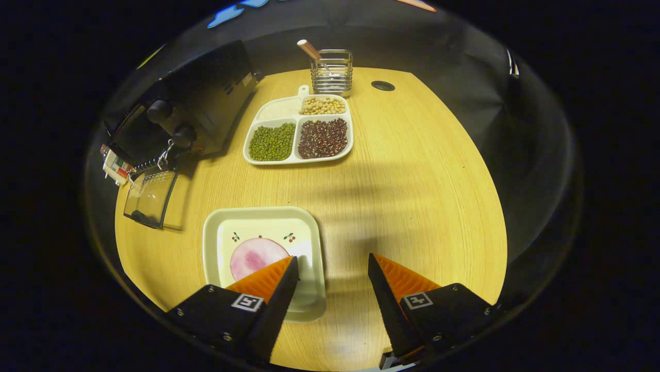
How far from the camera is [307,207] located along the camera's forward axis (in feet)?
0.595

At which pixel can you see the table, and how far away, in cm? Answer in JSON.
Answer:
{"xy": [423, 186], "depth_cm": 18.5}

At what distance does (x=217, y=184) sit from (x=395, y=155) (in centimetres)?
25.7

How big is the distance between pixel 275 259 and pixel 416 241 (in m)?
0.156

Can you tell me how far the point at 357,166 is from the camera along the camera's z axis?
199 millimetres

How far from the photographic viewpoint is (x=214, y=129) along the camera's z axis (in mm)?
181

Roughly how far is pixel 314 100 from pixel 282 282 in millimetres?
279

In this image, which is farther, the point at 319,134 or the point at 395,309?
the point at 319,134

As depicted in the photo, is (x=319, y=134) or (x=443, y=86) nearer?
(x=319, y=134)

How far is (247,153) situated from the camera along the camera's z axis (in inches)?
7.98

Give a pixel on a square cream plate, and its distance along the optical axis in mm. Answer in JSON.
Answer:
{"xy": [263, 214], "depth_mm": 173}

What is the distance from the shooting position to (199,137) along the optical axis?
6.49 inches

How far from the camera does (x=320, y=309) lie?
0.131 m

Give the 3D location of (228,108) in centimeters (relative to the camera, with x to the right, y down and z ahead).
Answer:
(-17.1, -15.4, 20.6)

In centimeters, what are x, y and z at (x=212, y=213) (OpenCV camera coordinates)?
(-14.9, 3.4, 16.9)

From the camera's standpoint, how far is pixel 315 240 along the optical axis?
157mm

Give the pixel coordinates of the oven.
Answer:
[200,98]

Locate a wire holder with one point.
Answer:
[332,70]

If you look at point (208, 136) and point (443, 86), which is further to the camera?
point (443, 86)

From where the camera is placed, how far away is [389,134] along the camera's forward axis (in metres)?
0.220

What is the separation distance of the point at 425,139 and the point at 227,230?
0.317 m
